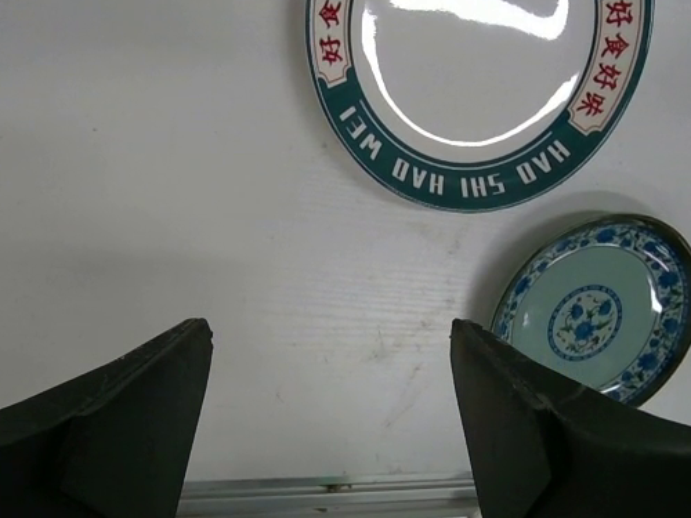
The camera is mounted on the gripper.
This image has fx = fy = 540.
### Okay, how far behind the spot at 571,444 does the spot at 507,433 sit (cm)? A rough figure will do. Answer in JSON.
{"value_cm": 3}

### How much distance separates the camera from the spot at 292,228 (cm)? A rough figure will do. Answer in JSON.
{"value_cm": 29}

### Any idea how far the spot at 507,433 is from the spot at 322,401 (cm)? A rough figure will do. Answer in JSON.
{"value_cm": 24}

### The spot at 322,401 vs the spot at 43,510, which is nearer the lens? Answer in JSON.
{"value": "spot at 43,510"}

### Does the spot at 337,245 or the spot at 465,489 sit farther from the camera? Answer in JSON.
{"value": "spot at 465,489"}

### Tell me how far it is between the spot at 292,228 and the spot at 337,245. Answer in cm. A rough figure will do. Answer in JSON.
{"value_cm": 3}

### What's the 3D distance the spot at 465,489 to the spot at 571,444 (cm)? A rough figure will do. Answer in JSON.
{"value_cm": 34}

